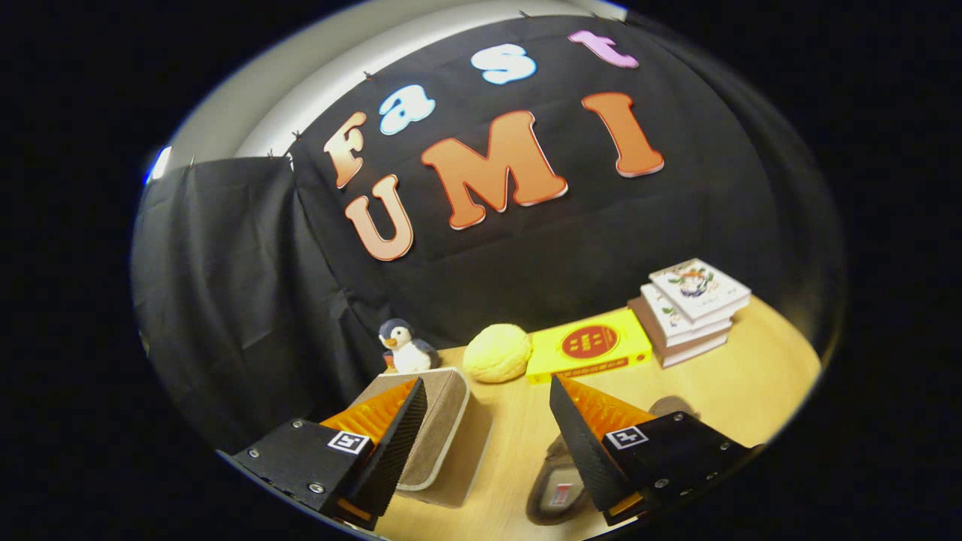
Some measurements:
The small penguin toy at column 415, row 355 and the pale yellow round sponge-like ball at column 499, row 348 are 26.0 centimeters apart.
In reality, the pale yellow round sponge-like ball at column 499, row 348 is 14.1 centimeters wide.
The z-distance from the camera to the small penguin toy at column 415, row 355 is 61.5 centimeters.
